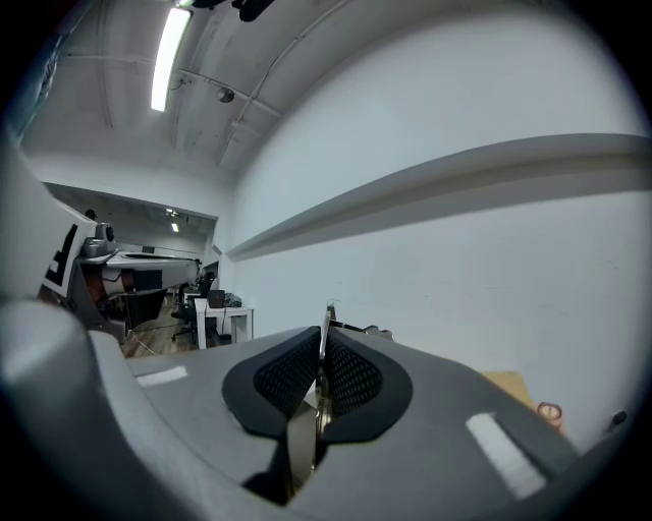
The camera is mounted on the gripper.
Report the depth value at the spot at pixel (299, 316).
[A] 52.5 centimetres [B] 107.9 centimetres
B

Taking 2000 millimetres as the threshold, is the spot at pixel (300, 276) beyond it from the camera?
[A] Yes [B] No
B

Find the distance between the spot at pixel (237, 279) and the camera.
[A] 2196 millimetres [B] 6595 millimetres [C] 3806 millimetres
A

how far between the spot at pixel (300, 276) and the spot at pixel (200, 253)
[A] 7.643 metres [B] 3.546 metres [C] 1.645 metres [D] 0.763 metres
A

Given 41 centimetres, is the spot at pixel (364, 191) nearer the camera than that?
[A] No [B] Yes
A

